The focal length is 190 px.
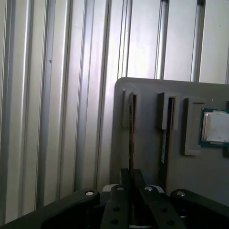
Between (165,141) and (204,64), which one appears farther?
(204,64)

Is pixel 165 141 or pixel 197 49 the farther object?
pixel 197 49

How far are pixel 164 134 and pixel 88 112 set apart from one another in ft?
0.26

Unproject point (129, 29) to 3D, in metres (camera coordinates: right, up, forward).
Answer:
(0.015, 0.090, 0.199)

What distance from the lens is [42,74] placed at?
7.75 inches

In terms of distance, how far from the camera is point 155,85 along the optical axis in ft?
0.64

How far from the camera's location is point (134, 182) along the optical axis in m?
0.13

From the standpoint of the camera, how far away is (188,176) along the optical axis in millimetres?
197

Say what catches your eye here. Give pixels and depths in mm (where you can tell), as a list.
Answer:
- grey parts holder [154, 91]: 193 mm
- ram [131, 129]
- processor chip [219, 126]: 184 mm

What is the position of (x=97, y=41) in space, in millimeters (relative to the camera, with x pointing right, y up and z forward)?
(-17, 76, 198)

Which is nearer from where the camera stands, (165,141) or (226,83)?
(165,141)

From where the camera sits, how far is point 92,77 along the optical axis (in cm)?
19.8

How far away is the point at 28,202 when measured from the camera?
7.89 inches

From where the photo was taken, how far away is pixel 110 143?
199mm

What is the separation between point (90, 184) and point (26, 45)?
0.16 metres

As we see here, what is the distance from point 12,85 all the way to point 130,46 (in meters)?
0.13

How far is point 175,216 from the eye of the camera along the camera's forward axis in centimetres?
8.1

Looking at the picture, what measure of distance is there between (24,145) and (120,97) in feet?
0.37
